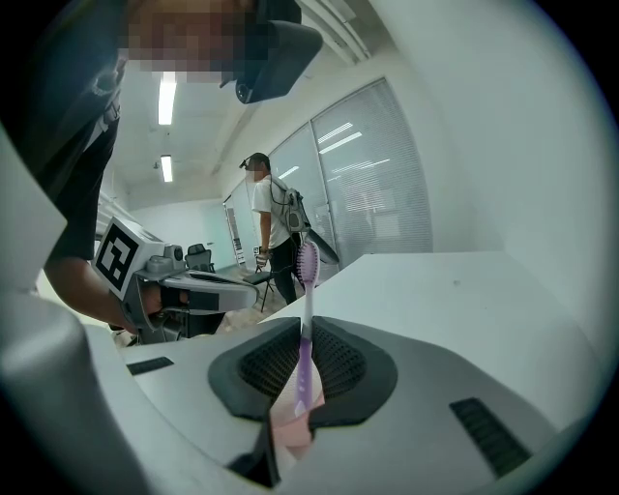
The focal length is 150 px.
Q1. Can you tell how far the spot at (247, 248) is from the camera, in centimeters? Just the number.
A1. 394.4

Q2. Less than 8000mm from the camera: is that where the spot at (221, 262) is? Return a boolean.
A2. True

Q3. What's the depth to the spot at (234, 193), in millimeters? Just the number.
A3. 3774

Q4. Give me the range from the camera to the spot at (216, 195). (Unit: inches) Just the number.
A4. 173.5

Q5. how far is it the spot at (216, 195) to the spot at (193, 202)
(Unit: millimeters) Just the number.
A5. 786

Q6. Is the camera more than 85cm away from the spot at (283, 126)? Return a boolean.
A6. True

